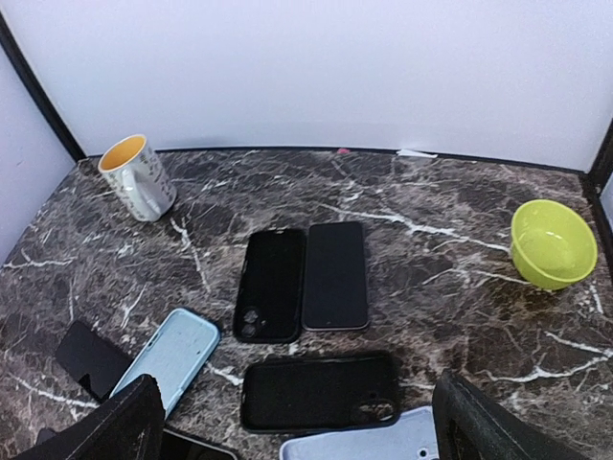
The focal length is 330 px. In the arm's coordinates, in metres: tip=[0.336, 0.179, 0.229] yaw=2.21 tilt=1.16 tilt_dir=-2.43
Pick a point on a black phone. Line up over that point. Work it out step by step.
Black phone: pixel (269, 301)
Spot straight below the gripper: (340, 440)
Error right in the image ≈ -0.071 m
Error up in the image ≈ 0.155 m
Image right, in the arm's axes = (cos(yaw), sin(yaw)) = (cos(2.21), sin(2.21)) = (-0.597, 0.803)
Image up, in the arm's axes = (-sin(yaw), cos(yaw)) = (-0.803, -0.597)
Move = error right × image right + error up × image up = -0.071 × (-0.597, 0.803) + 0.155 × (-0.803, -0.597) = (-0.082, -0.150) m
Target = tip + move = (0.336, 0.179) + (-0.082, -0.150) = (0.254, 0.029) m
Length of the move = √((-0.082)² + (-0.150)²) = 0.171 m
Lined up to begin with (within 0.02 m)? 0.171 ≥ 0.02, so no
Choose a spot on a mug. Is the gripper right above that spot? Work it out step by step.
Mug: pixel (130, 167)
Spot straight below the gripper: (340, 440)
Error right in the image ≈ -0.259 m
Error up in the image ≈ 0.320 m
Image right, in the arm's axes = (cos(yaw), sin(yaw)) = (cos(2.21), sin(2.21)) = (-0.597, 0.803)
Image up, in the arm's axes = (-sin(yaw), cos(yaw)) = (-0.803, -0.597)
Move = error right × image right + error up × image up = -0.259 × (-0.597, 0.803) + 0.320 × (-0.803, -0.597) = (-0.102, -0.399) m
Target = tip + move = (0.336, 0.179) + (-0.102, -0.399) = (0.234, -0.220) m
Length of the move = √((-0.102)² + (-0.399)²) = 0.412 m
Lined up (within 0.02 m)? 0.412 ≥ 0.02, so no
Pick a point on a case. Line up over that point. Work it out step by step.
Case: pixel (186, 339)
Spot straight below the gripper: (340, 440)
Error right in the image ≈ -0.171 m
Error up in the image ≈ 0.112 m
Image right, in the arm's axes = (cos(yaw), sin(yaw)) = (cos(2.21), sin(2.21)) = (-0.597, 0.803)
Image up, in the arm's axes = (-sin(yaw), cos(yaw)) = (-0.803, -0.597)
Move = error right × image right + error up × image up = -0.171 × (-0.597, 0.803) + 0.112 × (-0.803, -0.597) = (0.012, -0.204) m
Target = tip + move = (0.336, 0.179) + (0.012, -0.204) = (0.348, -0.025) m
Length of the move = √(0.012² + (-0.204)²) = 0.204 m
Lined up to begin with (within 0.02 m)? 0.204 ≥ 0.02, so no
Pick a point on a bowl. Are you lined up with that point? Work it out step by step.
Bowl: pixel (554, 251)
Spot straight below the gripper: (340, 440)
Error right in the image ≈ 0.279 m
Error up in the image ≈ 0.162 m
Image right, in the arm's axes = (cos(yaw), sin(yaw)) = (cos(2.21), sin(2.21)) = (-0.597, 0.803)
Image up, in the arm's axes = (-sin(yaw), cos(yaw)) = (-0.803, -0.597)
Move = error right × image right + error up × image up = 0.279 × (-0.597, 0.803) + 0.162 × (-0.803, -0.597) = (-0.297, 0.127) m
Target = tip + move = (0.336, 0.179) + (-0.297, 0.127) = (0.039, 0.306) m
Length of the move = √((-0.297)² + 0.127²) = 0.323 m
Lined up (within 0.02 m)? 0.323 ≥ 0.02, so no
